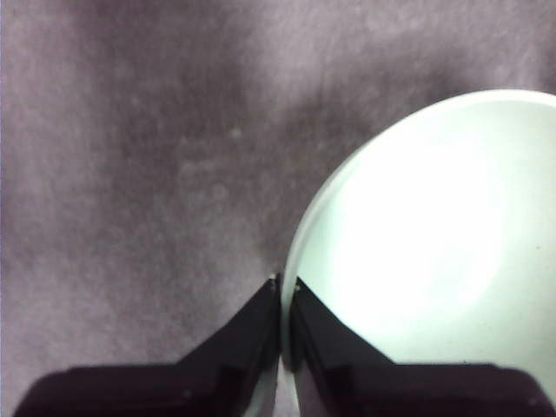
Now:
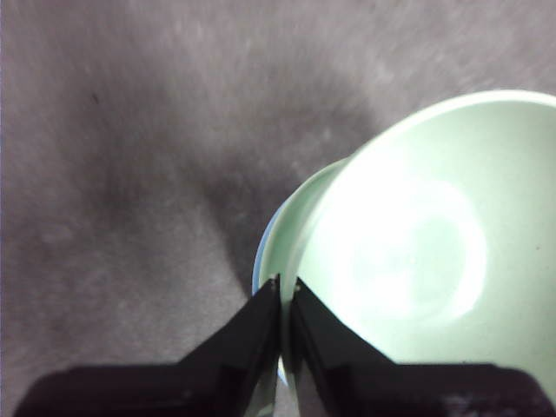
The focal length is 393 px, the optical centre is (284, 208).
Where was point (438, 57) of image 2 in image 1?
out of view
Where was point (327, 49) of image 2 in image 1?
out of view
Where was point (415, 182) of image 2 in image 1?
out of view
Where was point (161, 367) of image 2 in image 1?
on the gripper
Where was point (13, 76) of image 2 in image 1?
out of view
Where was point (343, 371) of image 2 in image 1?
on the gripper
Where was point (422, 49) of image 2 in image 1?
out of view
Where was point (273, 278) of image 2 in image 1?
on the gripper
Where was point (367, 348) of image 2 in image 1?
on the gripper
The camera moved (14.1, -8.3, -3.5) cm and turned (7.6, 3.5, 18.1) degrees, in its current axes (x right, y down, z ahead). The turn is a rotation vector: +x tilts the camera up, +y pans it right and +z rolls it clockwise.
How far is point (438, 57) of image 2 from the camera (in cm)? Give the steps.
Match in image 1: out of view, so can't triangulate
Depth: about 33.5 cm
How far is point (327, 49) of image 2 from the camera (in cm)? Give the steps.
Match in image 1: out of view, so can't triangulate
Depth: about 31.2 cm
